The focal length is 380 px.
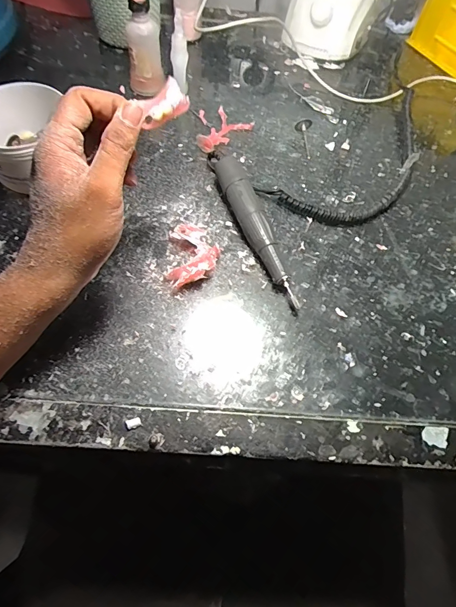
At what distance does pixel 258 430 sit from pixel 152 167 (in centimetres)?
29.3

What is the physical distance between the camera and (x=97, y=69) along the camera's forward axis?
50.0cm

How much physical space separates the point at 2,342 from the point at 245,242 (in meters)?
0.226

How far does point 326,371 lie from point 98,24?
20.35 inches

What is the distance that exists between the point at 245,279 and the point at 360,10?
40.4cm

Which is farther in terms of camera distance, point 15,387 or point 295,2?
point 295,2

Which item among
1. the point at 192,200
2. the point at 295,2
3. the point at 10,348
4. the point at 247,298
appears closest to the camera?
the point at 10,348

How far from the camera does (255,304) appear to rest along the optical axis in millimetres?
346

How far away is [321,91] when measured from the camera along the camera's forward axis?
49.0 centimetres

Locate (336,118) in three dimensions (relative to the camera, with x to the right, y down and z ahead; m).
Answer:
(0.135, -0.229, 0.469)

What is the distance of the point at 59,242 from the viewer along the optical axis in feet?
0.802

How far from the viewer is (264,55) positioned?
1.716ft

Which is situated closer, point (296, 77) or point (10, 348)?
point (10, 348)

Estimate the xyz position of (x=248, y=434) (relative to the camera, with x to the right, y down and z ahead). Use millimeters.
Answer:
(16, 102, 294)

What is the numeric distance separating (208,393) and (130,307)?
0.103 m

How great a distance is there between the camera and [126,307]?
33.3 centimetres

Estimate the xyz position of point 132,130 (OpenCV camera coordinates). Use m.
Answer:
(-0.065, -0.118, 0.255)

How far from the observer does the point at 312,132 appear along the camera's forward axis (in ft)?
1.482

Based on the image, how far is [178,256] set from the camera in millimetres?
361

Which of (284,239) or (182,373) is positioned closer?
(182,373)

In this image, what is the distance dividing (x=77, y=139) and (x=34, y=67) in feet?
1.084

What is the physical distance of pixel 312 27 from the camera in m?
0.488

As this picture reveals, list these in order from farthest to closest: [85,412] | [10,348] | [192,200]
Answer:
[192,200] → [85,412] → [10,348]
